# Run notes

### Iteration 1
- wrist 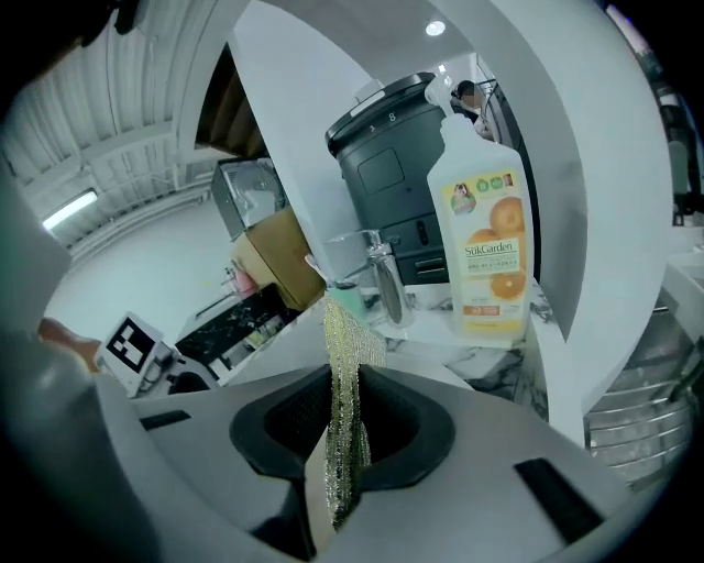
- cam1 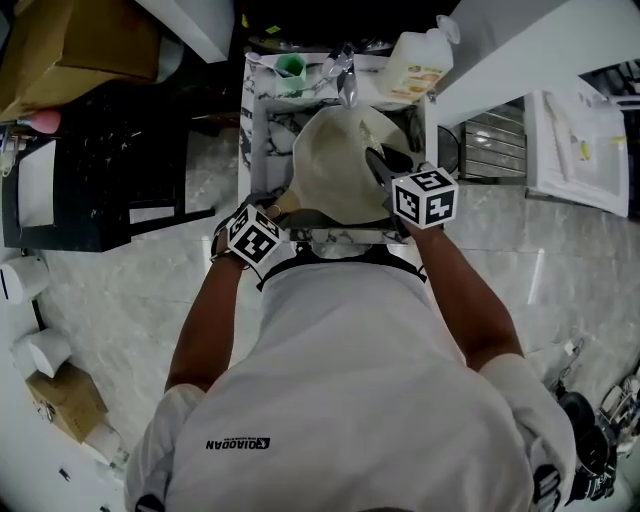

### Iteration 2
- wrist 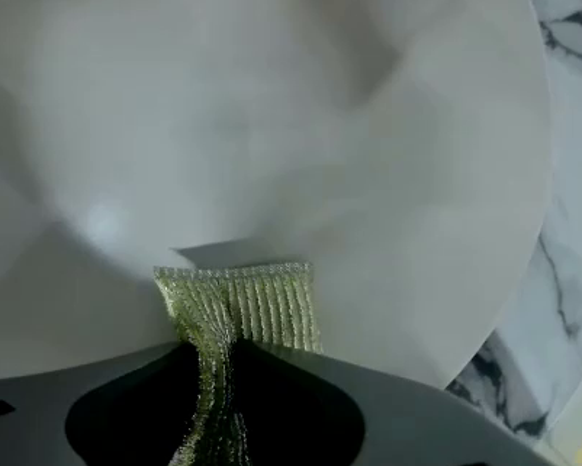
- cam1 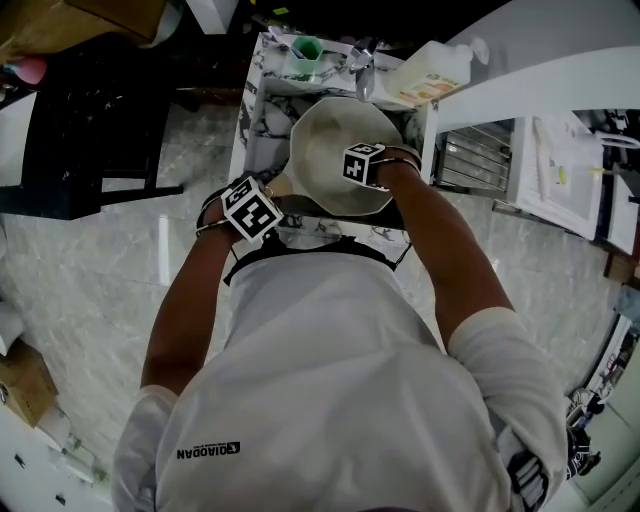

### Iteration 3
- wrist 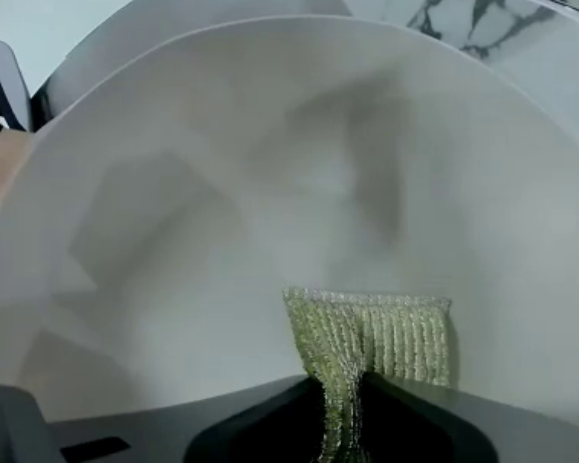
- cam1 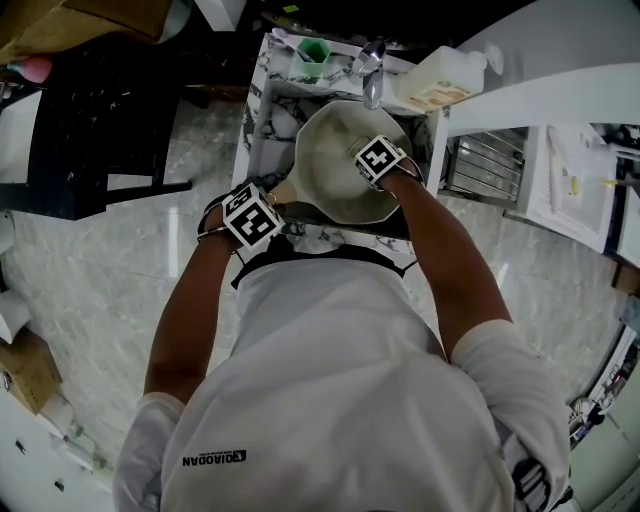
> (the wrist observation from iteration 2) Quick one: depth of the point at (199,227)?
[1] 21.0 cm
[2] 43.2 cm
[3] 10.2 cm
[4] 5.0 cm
3
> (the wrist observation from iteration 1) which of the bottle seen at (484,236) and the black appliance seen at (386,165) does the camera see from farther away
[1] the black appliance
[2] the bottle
1
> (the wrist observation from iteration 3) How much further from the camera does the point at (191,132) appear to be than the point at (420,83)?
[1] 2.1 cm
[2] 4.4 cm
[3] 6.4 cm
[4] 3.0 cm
2
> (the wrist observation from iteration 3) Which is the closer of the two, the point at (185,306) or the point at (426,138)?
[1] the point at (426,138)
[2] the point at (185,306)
1
